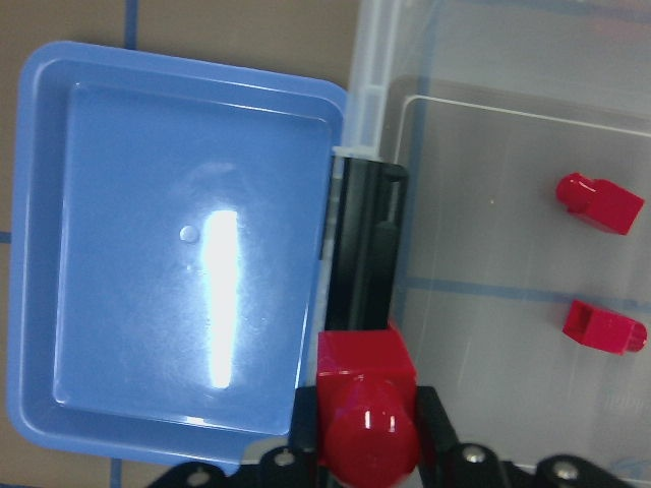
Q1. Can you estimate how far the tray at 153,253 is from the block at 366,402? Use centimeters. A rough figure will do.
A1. About 31 cm.

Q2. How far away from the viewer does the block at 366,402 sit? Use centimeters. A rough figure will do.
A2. The block at 366,402 sits about 14 cm away.

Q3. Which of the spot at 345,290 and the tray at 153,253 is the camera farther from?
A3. Looks like the tray at 153,253.

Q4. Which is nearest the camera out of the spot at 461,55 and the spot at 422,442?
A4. The spot at 422,442, I think.

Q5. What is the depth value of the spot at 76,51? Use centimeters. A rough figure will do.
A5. 35 cm from the camera.

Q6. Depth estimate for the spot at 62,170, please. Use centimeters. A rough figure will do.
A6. It's 39 cm away.

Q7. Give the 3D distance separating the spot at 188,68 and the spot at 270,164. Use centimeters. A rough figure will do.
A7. It's about 9 cm.

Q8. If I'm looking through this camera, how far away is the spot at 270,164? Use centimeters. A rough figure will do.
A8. I'd say 39 cm.

